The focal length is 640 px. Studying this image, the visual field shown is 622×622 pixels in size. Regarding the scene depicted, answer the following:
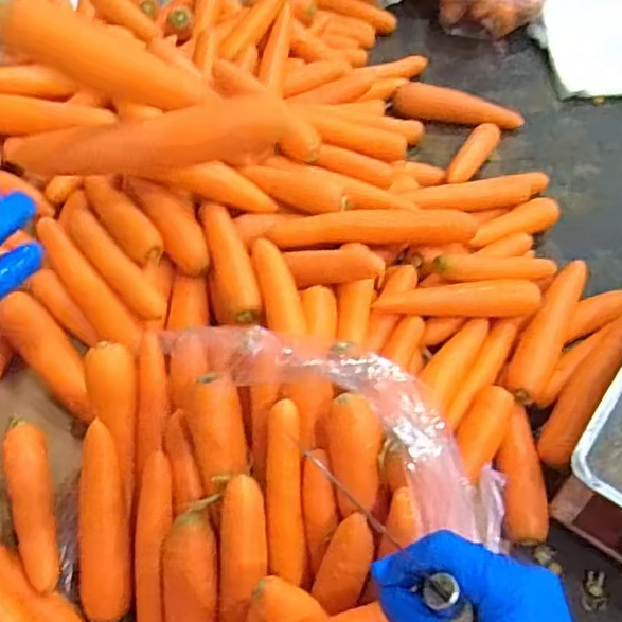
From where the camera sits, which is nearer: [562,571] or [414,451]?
[414,451]

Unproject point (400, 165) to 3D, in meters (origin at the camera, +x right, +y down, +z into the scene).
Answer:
(0.099, -0.162, 0.715)

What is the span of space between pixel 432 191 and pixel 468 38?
14.61 inches

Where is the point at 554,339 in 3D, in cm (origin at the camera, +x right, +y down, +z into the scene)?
(22.2, 2.6, 58.6)

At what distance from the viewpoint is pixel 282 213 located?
2.094 feet

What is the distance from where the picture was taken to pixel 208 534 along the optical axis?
1.470ft

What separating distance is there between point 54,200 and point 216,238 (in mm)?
180

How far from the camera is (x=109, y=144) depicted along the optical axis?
1.285 ft

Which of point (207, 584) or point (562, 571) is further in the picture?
point (562, 571)

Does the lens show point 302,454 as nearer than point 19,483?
Yes

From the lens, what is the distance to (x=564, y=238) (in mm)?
732

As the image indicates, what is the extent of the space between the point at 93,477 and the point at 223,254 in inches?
9.03

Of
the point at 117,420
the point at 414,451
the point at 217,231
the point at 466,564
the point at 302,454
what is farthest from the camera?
the point at 217,231

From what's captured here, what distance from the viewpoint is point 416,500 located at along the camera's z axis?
39.9cm

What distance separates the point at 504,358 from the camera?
1.925ft

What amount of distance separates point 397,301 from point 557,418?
0.172 metres

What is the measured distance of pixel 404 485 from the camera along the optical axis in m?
0.399

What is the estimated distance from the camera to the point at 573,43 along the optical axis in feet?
2.867

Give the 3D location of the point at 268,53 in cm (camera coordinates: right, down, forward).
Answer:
(-5.0, -30.5, 75.6)

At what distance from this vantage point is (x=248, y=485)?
43.6 cm

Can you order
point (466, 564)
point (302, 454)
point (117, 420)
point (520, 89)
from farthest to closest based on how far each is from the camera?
point (520, 89) → point (117, 420) → point (302, 454) → point (466, 564)

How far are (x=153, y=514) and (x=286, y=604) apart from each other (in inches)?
5.10

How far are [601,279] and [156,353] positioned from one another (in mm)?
478
